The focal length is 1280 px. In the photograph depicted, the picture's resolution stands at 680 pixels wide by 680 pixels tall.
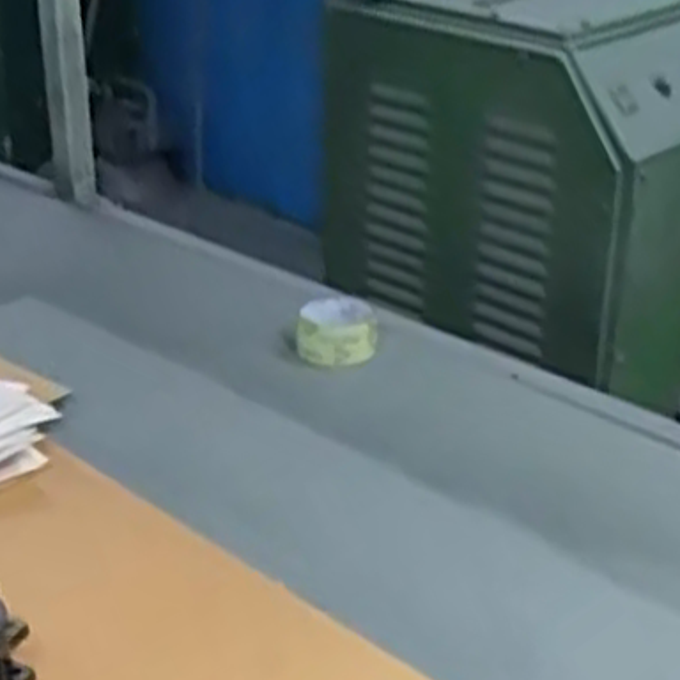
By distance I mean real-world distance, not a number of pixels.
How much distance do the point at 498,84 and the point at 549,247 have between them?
0.629 ft

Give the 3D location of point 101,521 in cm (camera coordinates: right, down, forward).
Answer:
(-18.6, 14.2, 99.2)

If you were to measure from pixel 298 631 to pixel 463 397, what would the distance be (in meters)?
0.47

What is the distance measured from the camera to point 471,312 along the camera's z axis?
5.276ft

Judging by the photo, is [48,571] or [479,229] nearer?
[48,571]

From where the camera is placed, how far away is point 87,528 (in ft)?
3.24

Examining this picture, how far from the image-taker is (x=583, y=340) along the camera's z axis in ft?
4.62

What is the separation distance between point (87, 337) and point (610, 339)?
59.1 cm

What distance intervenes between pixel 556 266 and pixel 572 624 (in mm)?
542

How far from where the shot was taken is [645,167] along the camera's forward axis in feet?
4.41

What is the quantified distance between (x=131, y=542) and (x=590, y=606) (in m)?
0.36

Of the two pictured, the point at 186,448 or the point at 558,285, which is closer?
the point at 186,448

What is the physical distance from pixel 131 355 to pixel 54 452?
0.33m

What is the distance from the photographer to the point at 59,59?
1731 mm

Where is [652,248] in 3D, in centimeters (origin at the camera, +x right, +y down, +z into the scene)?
(33.8, -9.8, 139.7)

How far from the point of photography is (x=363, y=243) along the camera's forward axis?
5.459 feet

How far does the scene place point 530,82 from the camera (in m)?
1.33

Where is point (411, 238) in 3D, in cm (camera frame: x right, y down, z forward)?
(9.1, -12.9, 163.5)

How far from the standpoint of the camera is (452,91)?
1430 mm

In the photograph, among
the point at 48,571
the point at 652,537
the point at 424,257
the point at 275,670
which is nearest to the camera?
the point at 275,670

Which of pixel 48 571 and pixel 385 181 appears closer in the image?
pixel 48 571

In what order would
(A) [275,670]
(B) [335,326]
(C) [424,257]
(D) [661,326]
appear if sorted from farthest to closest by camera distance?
(C) [424,257], (D) [661,326], (B) [335,326], (A) [275,670]

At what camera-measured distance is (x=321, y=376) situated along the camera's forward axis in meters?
1.34
